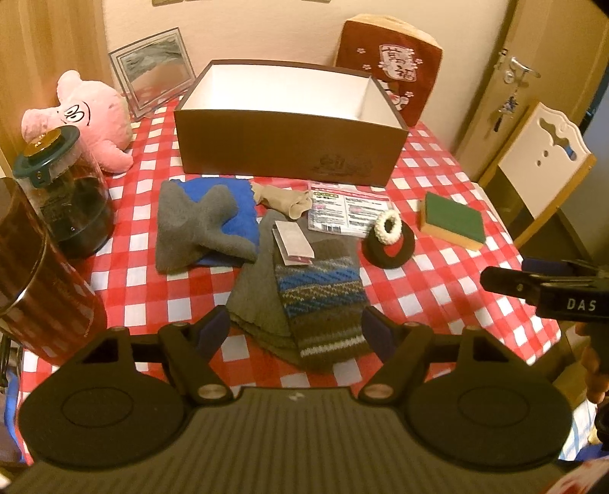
which one closer to camera, the point at [347, 92] or the point at [497, 68]?

Comparing the point at [347, 92] and the point at [497, 68], the smaller distance from the camera belongs to the point at [347, 92].

Next: the point at [295, 272] or the point at [113, 189], which is closer to the camera?

Of the point at [295, 272] and the point at [113, 189], the one in front from the camera's view is the point at [295, 272].

How far away does the point at [117, 274] sit from the point where this was shot?

From the lens, the point at [117, 274] is about 31.1cm away.

How far away from the viewer does the point at [209, 117] sit?

In this image, the depth of the point at [209, 117] is roughly 35.1cm.

From this vantage point, how far off is the point at [269, 177]?

The point at [269, 177] sits 44.7cm from the camera.

